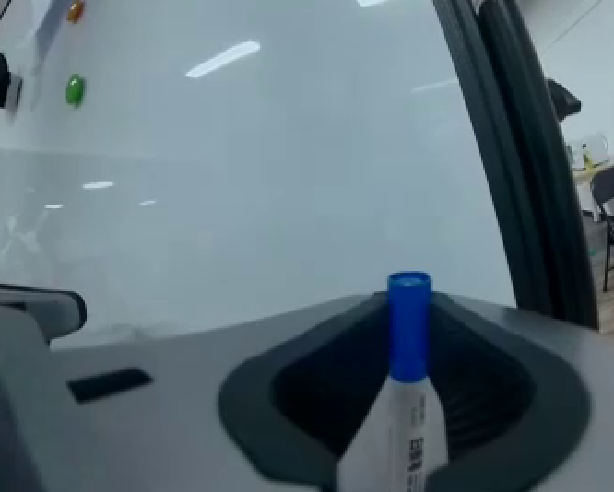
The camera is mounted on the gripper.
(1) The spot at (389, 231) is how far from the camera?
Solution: about 5.4 in
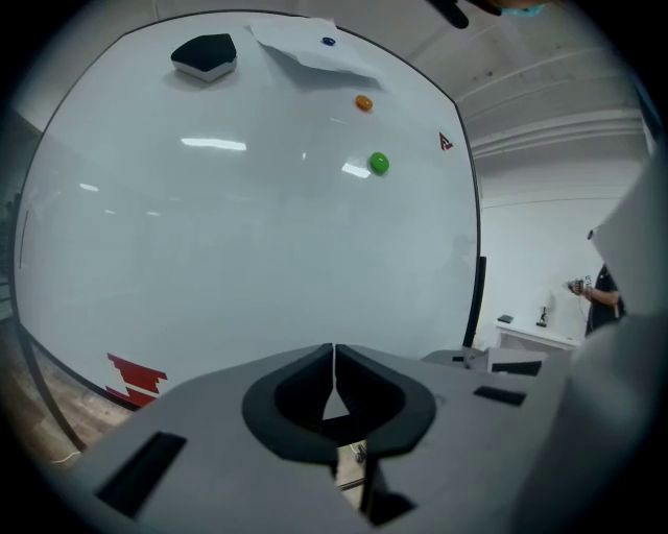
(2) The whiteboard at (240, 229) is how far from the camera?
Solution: about 5.6 in
